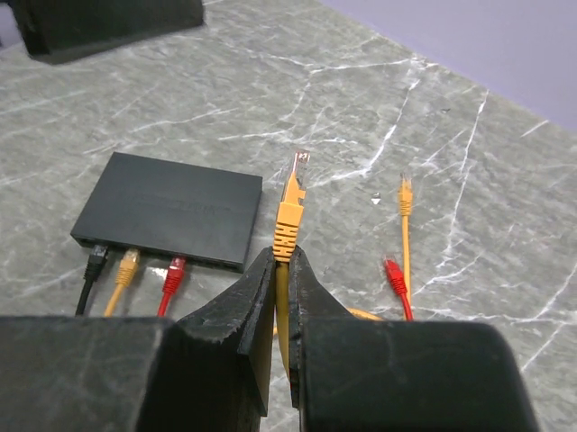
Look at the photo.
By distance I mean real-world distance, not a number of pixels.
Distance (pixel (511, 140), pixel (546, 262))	0.18 m
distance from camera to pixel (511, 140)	0.47 m
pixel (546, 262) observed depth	0.38 m
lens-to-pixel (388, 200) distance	0.40 m
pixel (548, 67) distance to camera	0.47 m
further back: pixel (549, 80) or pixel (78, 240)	Pixel (549, 80)
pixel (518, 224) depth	0.40 m
